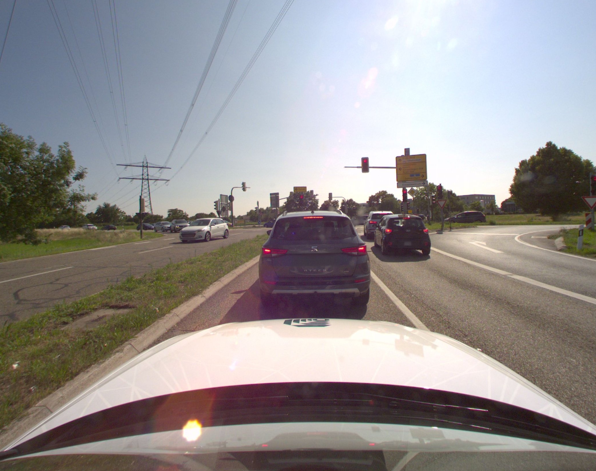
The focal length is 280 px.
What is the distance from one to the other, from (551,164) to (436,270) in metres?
40.6

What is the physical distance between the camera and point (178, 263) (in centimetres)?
821

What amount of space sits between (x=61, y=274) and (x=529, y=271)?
12300 millimetres

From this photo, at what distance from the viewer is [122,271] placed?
8003 mm

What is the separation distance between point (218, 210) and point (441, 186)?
5392 centimetres

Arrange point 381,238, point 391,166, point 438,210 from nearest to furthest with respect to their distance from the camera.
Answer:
1. point 381,238
2. point 391,166
3. point 438,210

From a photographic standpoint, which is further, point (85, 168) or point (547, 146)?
point (547, 146)

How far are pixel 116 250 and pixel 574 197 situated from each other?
1893 inches

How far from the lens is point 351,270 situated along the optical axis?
411 centimetres

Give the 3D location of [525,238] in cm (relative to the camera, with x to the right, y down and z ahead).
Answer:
(1166, 15, 1413)

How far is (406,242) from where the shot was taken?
982 cm

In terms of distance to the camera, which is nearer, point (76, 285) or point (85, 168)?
point (76, 285)

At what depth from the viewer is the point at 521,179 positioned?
38.0m

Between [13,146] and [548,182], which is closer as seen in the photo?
[13,146]

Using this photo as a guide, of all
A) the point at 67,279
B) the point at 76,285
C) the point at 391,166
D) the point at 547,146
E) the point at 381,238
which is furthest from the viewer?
the point at 547,146

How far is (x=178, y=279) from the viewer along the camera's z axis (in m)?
6.09

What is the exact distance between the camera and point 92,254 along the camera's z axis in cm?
1214

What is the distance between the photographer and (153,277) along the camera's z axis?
20.6 feet

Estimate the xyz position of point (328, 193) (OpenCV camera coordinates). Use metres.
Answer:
(5.69, -7.72, 50.92)

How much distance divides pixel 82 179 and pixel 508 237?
22.3 meters

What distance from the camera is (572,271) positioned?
700 centimetres

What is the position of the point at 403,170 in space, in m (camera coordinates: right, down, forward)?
(9.25, -5.63, 23.85)

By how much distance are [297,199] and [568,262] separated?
60.0 m
